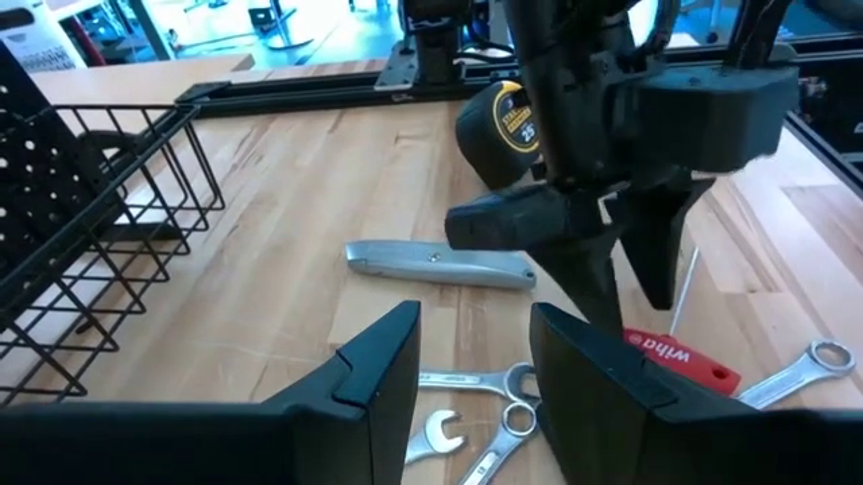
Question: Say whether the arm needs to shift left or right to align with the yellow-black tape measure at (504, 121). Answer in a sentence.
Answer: The yellow-black tape measure at (504, 121) is positioned to the gripper's right.

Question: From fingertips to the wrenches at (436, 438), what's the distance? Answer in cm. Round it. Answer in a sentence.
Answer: The Euclidean distance from the gripper fingertips to the wrenches at (436, 438) is 15 cm.

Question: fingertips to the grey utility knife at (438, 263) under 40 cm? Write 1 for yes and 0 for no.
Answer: 1

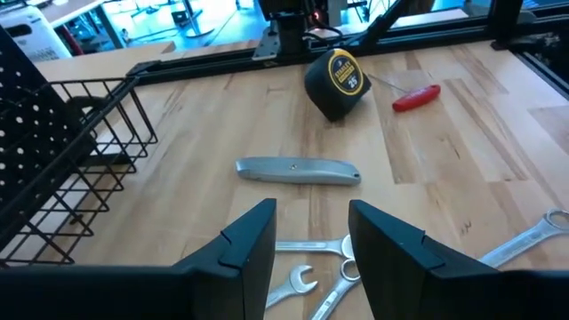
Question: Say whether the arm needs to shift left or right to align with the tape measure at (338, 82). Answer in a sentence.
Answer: The tape measure at (338, 82) is positioned to the gripper's right.

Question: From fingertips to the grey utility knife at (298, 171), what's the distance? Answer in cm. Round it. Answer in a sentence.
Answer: The Euclidean distance from the gripper fingertips to the grey utility knife at (298, 171) is 22 cm.

